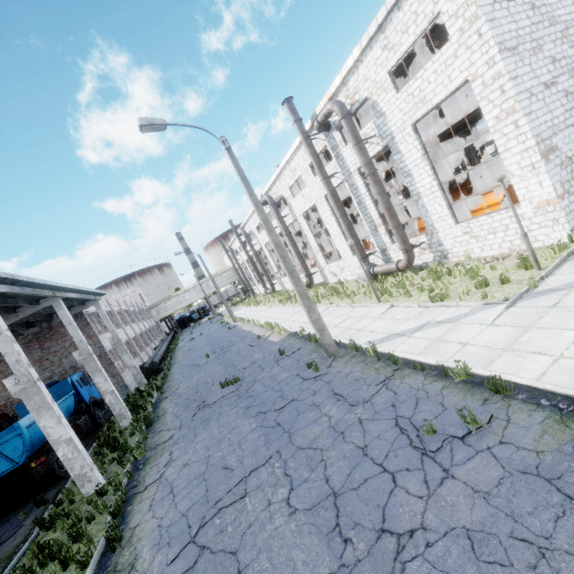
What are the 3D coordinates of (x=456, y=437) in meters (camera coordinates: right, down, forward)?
(2.99, 2.65, 5.05)

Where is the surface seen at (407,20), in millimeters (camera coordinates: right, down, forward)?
(4758, -10524, 11320)

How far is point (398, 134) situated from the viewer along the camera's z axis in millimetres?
14023

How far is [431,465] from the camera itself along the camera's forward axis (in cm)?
482

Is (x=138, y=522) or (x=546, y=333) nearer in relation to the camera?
(x=546, y=333)

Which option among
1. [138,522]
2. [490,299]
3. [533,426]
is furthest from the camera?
[490,299]

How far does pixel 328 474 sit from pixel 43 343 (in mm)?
24149

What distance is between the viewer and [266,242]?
37.7 meters

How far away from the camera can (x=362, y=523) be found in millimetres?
4465

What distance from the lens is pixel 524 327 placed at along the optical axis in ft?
23.0

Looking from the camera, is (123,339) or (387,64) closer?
(387,64)

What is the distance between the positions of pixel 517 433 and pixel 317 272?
24.5 metres

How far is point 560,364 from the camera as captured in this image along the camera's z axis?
5.46 metres

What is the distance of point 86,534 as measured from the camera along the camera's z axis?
777 cm

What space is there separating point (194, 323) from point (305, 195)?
157 ft

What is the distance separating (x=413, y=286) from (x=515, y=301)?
5828mm

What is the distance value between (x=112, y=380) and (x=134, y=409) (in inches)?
297

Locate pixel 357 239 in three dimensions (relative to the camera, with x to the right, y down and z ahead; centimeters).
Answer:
(470, -314, 1916)

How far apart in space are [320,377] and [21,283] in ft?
39.6

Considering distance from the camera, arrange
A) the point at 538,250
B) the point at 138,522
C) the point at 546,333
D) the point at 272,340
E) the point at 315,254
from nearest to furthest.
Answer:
the point at 546,333
the point at 138,522
the point at 538,250
the point at 272,340
the point at 315,254

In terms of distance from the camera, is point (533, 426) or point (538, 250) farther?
point (538, 250)

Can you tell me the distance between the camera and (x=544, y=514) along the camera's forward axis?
349 centimetres

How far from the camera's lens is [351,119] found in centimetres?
1481
